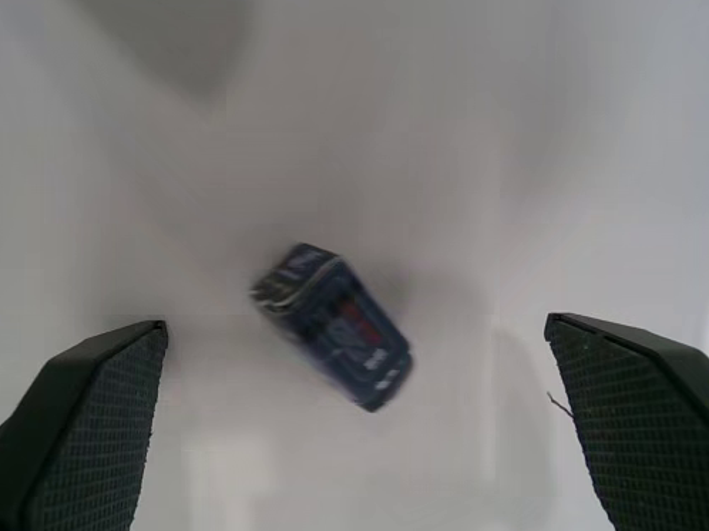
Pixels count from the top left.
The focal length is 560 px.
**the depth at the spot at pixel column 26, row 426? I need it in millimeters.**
60 millimeters

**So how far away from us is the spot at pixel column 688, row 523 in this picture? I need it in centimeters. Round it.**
7 centimeters

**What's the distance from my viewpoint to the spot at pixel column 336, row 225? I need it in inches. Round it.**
5 inches

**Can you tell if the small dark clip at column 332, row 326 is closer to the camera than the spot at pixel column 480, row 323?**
yes

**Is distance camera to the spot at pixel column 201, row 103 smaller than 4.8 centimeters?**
no

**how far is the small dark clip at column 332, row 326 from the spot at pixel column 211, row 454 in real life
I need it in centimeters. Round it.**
4 centimeters

